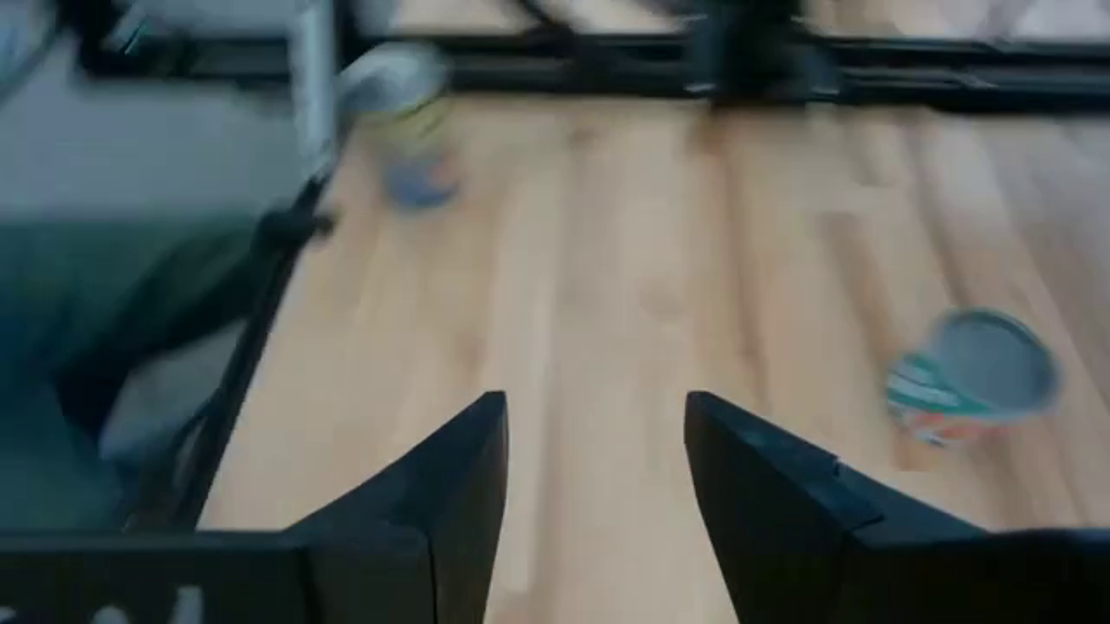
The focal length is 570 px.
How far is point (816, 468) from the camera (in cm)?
7.3
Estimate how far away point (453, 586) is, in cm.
6.8
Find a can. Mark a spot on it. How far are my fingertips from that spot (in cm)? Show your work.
Where the fingertips would meet: at (608, 412), depth ≈ 10.9 cm
Can: at (977, 380), depth ≈ 29.9 cm
Forward = object depth − fingertip depth = 29.9 − 10.9 = 19.0 cm
Right of the fingertips ≈ 21.6 cm
Down from the fingertips ≈ 1.6 cm
Straight-line distance = √(forward² + right² + down²) = √(19.0² + 21.6² + 1.6²) = 28.8 cm
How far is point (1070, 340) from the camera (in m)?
0.37
